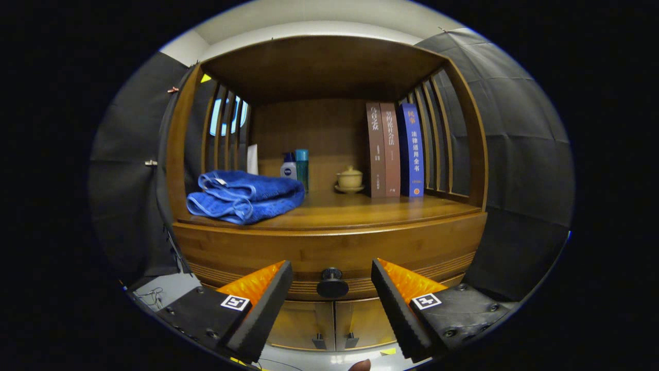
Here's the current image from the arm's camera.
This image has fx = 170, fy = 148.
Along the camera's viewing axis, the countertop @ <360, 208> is 29.2 cm out.
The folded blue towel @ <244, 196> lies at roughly 22.7 cm from the camera.
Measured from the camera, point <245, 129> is 47.6 cm away.
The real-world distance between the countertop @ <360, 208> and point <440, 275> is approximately 19.6 cm.
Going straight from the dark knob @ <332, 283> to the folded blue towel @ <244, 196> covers 18.2 cm.
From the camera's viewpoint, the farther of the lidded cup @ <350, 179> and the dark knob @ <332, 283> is the lidded cup.
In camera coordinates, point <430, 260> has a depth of 20.7 cm.
